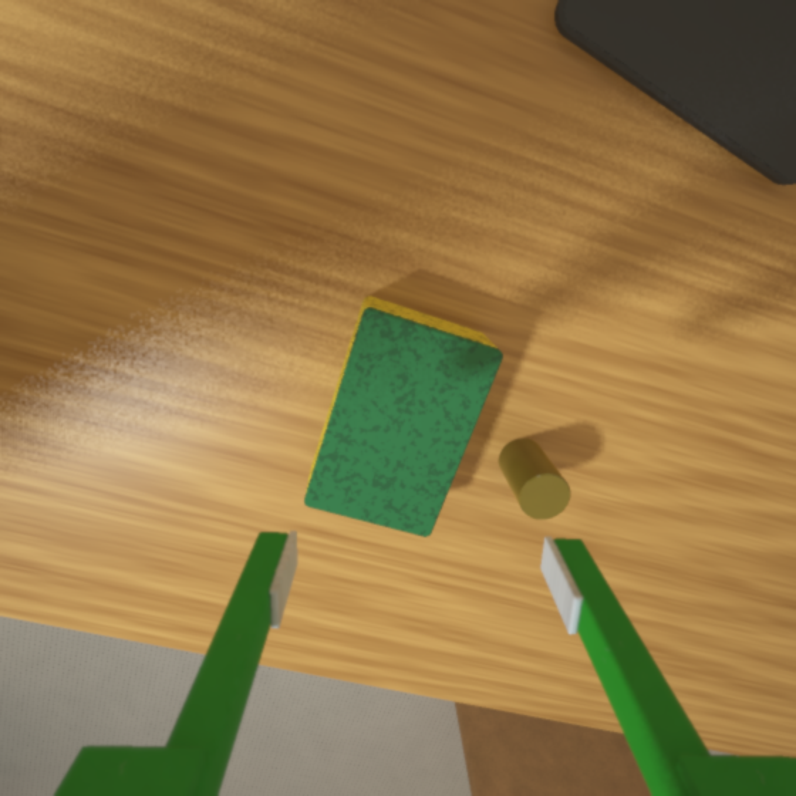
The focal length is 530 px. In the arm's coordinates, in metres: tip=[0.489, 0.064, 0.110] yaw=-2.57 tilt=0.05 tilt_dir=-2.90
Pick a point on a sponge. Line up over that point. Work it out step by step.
Sponge: at (400, 417)
Spot straight below the gripper: (399, 421)
Error right in the picture: about 0.000 m
Error up in the picture: about 0.002 m
Picture right, in the arm's axes = (cos(yaw), sin(yaw)) = (cos(-2.57), sin(-2.57)) = (-0.841, -0.541)
Picture up, in the arm's axes = (-sin(yaw), cos(yaw)) = (0.541, -0.841)
Move = error right * picture right + error up * picture up = 0.000 * (-0.841, -0.541) + 0.002 * (0.541, -0.841) = (0.001, -0.002) m
New position = tip + move = (0.489, 0.064) + (0.001, -0.002) = (0.490, 0.062) m
Length of the move = sqrt(0.001^2 + (-0.002)^2) = 0.002 m
Lined up already (within 0.02 m)? 0.002 < 0.02, so yes
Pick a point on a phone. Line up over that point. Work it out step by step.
Phone: at (704, 67)
Spot straight below the gripper: (399, 421)
Error right in the picture: about 0.128 m
Error up in the picture: about 0.153 m
Picture right, in the arm's axes = (cos(yaw), sin(yaw)) = (cos(-2.57), sin(-2.57)) = (-0.841, -0.541)
Picture up, in the arm's axes = (-sin(yaw), cos(yaw)) = (0.541, -0.841)
Move = error right * picture right + error up * picture up = 0.128 * (-0.841, -0.541) + 0.153 * (0.541, -0.841) = (-0.025, -0.198) m
New position = tip + move = (0.489, 0.064) + (-0.025, -0.198) = (0.464, -0.134) m
Length of the move = sqrt((-0.025)^2 + (-0.198)^2) = 0.200 m
Lined up already (within 0.02 m)? 0.200 >= 0.02, so no
